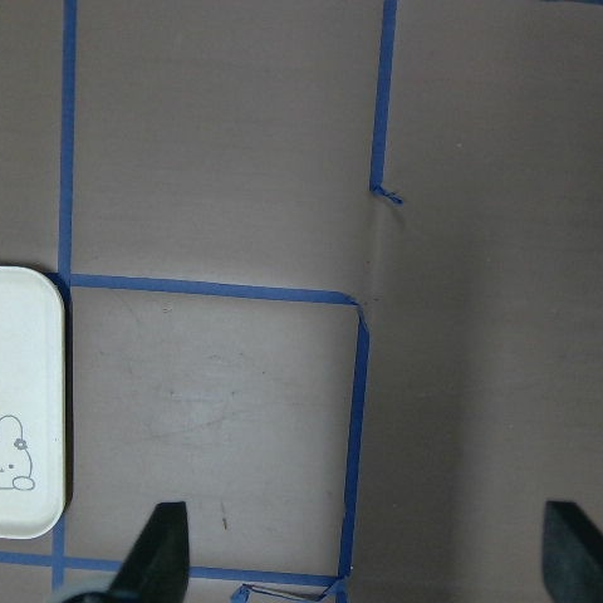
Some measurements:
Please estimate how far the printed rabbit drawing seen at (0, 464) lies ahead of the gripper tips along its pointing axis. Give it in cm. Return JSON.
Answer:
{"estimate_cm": 31}
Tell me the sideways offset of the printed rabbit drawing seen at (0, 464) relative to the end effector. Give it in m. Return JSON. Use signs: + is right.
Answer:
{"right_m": -0.28}
